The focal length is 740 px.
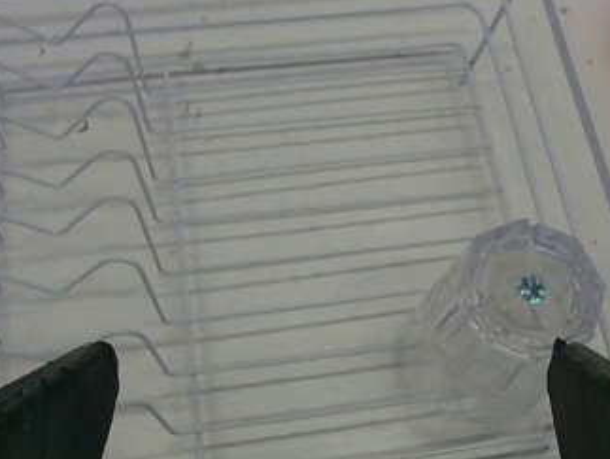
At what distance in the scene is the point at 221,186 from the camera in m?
0.464

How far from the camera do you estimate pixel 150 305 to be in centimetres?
43.1

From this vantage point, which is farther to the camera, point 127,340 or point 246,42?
point 246,42

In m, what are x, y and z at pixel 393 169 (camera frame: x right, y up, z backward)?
(0.057, 0.038, -0.469)

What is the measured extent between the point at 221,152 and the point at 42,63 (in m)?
0.137

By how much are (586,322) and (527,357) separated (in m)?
0.032

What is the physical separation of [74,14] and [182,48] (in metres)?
0.079

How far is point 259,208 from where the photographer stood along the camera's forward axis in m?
0.457

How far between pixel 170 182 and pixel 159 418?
5.74 inches

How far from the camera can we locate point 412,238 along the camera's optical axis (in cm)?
44.7

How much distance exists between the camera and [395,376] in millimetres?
411

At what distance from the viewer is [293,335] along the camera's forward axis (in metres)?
0.422

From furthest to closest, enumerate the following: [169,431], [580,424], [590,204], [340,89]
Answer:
[340,89] → [590,204] → [169,431] → [580,424]

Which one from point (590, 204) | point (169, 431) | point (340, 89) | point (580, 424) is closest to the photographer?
point (580, 424)

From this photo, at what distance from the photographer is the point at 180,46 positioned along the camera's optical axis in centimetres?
50.9

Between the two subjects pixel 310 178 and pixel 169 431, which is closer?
pixel 169 431

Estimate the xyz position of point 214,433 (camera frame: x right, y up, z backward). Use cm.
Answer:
(-4.9, -11.1, -39.9)

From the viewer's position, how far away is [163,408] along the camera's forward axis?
405mm

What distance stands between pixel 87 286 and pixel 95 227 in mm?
37

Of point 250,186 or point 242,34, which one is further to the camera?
point 242,34

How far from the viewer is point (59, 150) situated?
1.559 feet

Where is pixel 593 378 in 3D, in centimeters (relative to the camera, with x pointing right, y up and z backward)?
(4.7, -2.4, -11.4)
